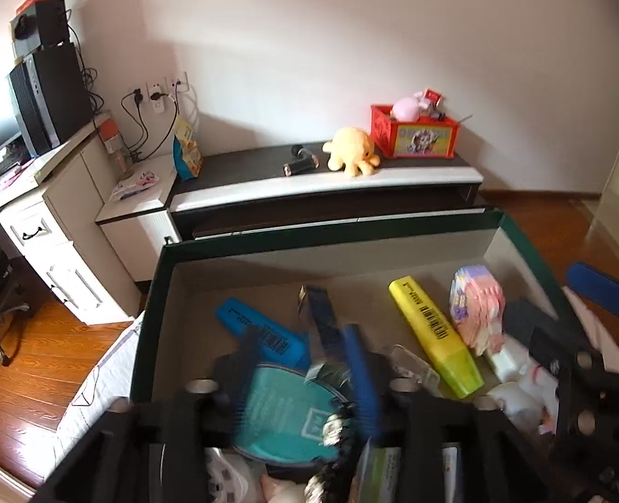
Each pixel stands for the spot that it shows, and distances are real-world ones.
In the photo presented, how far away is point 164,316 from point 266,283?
8.1 centimetres

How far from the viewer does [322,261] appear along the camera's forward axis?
20.9 cm

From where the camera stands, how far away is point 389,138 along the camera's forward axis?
3.210 ft

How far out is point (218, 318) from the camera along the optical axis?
0.19 metres

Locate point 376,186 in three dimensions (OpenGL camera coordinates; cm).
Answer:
(22.6, 22.0, -92.3)

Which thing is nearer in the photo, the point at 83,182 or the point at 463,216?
the point at 463,216

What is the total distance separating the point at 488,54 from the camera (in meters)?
0.91

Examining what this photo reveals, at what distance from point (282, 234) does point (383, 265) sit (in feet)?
0.28

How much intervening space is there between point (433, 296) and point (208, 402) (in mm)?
190

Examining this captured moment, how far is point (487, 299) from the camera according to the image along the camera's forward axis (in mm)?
153

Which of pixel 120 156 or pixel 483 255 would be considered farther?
pixel 120 156

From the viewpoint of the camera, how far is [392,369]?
89 mm

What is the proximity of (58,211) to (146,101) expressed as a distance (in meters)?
0.56

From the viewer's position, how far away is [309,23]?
2.639 feet

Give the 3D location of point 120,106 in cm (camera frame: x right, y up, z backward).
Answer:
(-75.9, 59.6, -84.9)

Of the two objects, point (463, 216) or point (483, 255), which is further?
point (483, 255)

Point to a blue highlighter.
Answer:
(265, 331)

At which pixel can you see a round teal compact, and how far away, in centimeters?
(285, 421), 12.1 centimeters

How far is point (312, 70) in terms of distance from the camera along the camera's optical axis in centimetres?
94.1
